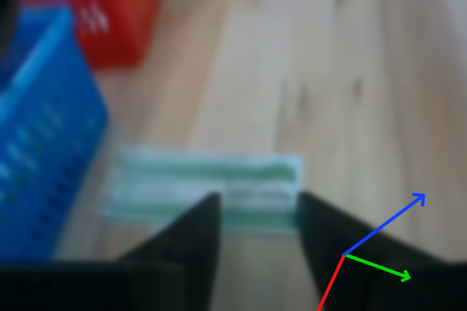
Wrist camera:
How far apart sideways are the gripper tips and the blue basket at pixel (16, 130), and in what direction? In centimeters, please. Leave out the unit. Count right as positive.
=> -9
